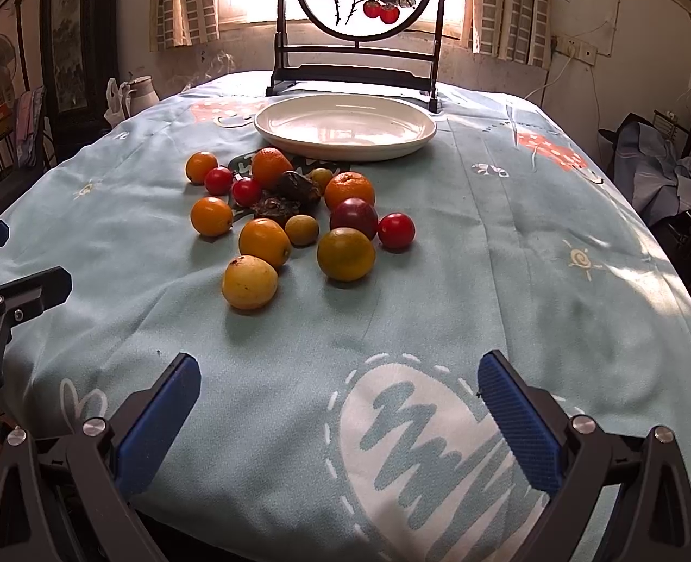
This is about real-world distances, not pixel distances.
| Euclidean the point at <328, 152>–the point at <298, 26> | 1128 mm |
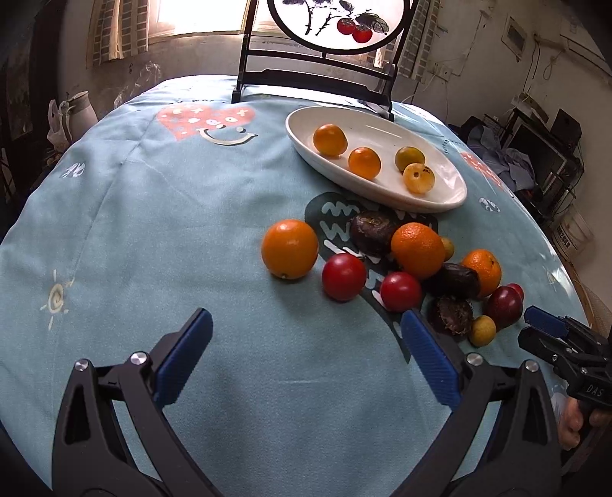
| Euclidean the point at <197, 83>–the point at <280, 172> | 471 mm |
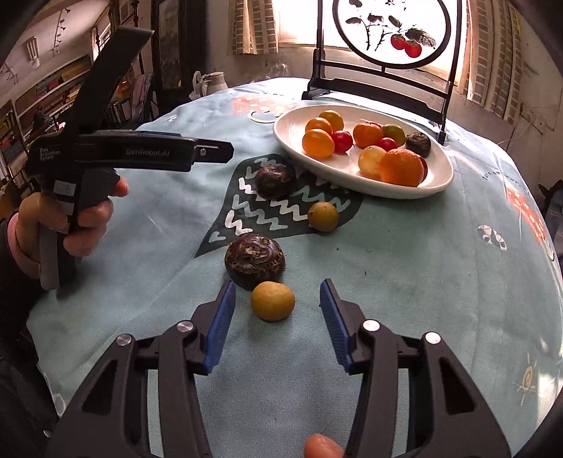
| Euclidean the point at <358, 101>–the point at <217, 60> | 1343 mm |
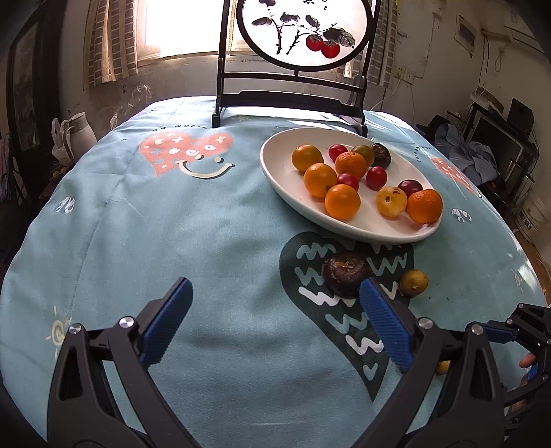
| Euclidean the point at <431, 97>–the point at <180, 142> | 1538 mm |
